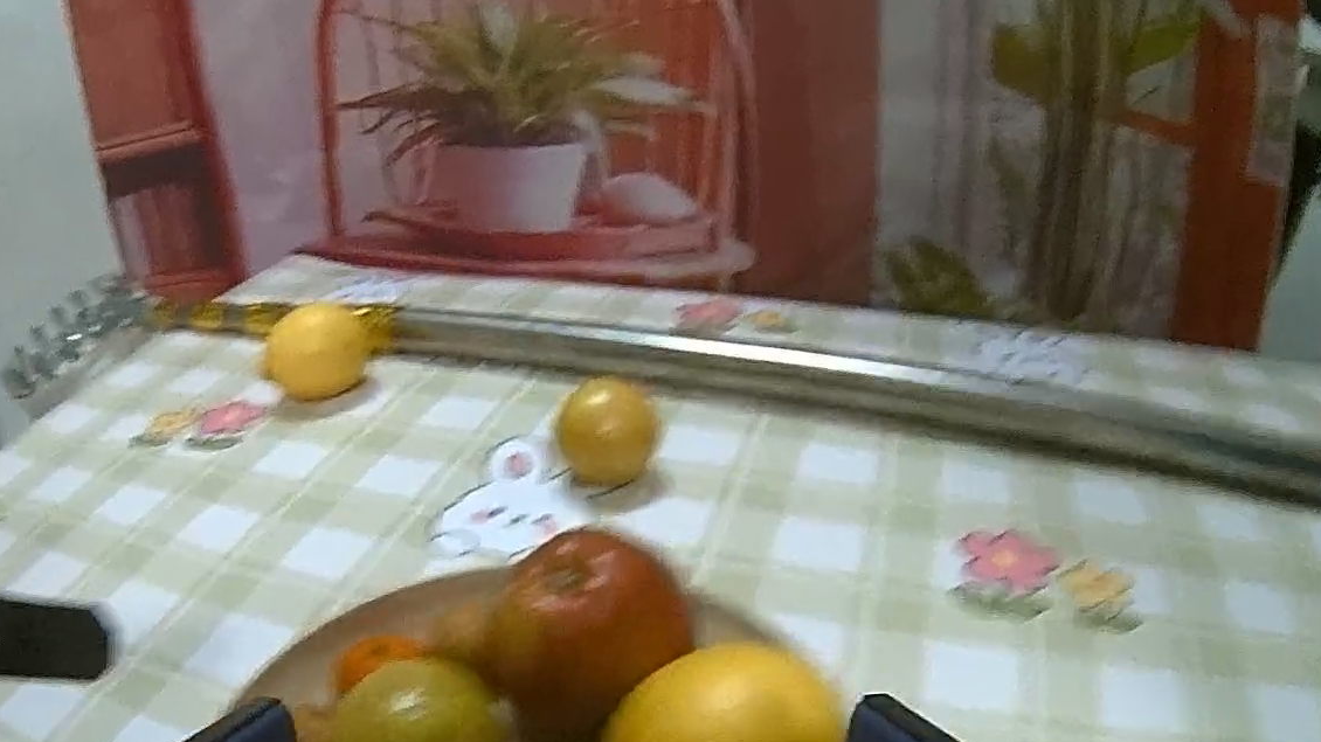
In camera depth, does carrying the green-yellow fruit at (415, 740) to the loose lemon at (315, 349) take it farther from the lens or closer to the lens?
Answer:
farther
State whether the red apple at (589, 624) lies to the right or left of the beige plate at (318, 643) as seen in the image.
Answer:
right
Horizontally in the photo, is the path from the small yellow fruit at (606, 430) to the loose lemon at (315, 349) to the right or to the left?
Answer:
left
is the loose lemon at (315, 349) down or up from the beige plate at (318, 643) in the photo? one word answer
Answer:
up
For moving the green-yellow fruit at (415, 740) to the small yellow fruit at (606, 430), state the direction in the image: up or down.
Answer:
up
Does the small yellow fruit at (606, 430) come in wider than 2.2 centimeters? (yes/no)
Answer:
yes
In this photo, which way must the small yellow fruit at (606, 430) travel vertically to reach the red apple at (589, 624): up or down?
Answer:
down
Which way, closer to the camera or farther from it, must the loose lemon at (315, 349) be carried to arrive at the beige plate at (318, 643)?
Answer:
closer
